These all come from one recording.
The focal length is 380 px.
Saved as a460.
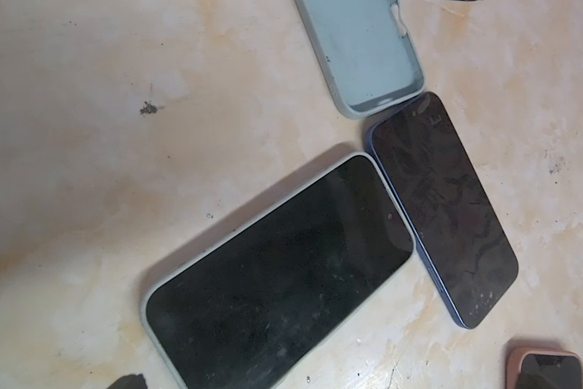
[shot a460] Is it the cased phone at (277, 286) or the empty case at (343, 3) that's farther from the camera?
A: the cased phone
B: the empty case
B: the empty case
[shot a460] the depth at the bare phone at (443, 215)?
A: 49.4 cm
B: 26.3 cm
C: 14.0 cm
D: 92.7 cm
B: 26.3 cm
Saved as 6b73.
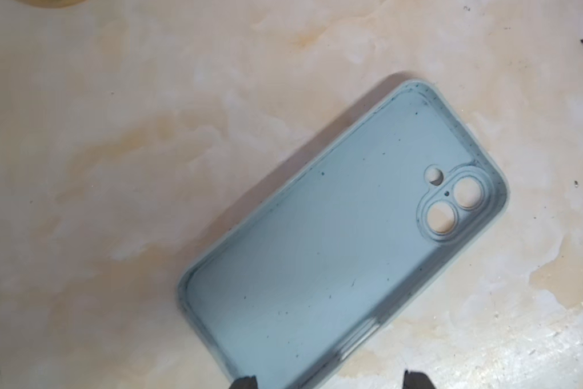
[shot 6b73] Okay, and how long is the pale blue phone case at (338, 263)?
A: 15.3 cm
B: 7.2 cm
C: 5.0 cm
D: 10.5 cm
A: 15.3 cm
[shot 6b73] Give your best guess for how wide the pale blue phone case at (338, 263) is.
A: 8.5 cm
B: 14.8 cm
A: 8.5 cm
